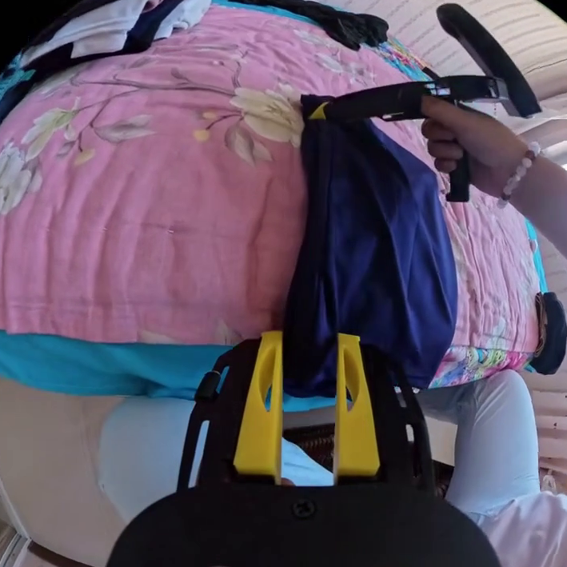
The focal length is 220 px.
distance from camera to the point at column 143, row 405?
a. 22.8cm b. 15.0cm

b

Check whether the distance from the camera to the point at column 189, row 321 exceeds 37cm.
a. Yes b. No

b

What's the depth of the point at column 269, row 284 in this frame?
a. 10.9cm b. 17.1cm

b

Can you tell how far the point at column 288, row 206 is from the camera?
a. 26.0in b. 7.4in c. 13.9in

b

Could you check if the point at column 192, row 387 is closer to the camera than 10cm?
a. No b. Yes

a

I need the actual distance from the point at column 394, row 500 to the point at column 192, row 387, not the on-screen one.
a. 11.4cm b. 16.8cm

b

